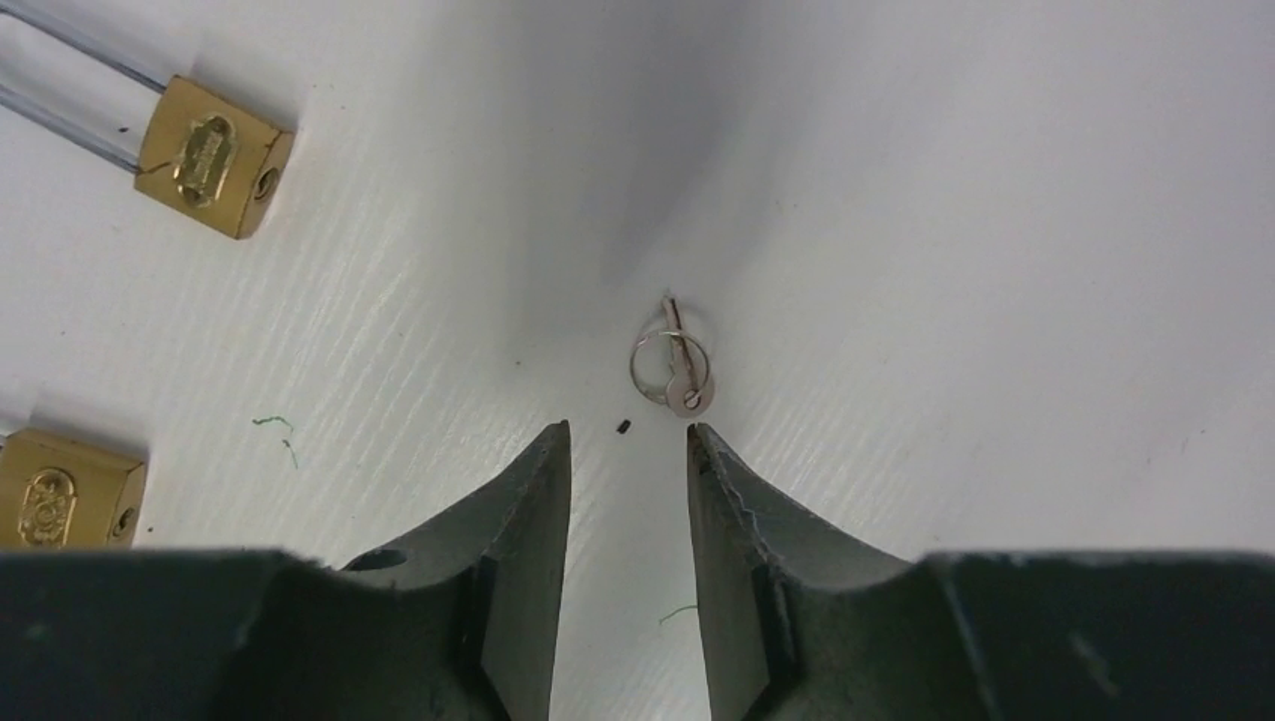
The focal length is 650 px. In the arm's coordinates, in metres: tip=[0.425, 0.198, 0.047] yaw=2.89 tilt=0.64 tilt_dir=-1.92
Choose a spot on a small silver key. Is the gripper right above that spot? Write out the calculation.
Small silver key: at (687, 394)
Where the gripper would land: (618, 388)
Error right in the picture ≈ 0.019 m
Error up in the picture ≈ -0.002 m
Picture right, in the arm's axes = (cos(yaw), sin(yaw)) = (cos(2.89), sin(2.89)) = (-0.969, 0.249)
Picture up, in the arm's axes = (-sin(yaw), cos(yaw)) = (-0.249, -0.969)
Move = error right · picture right + error up · picture up = 0.019 · (-0.969, 0.249) + (-0.002) · (-0.249, -0.969) = (-0.018, 0.007) m
Target = tip + move = (0.425, 0.198) + (-0.018, 0.007) = (0.407, 0.205) m
Distance to move = √((-0.018)² + 0.007²) = 0.019 m
Lined up (within 0.02 m)? 0.019 < 0.02, so yes
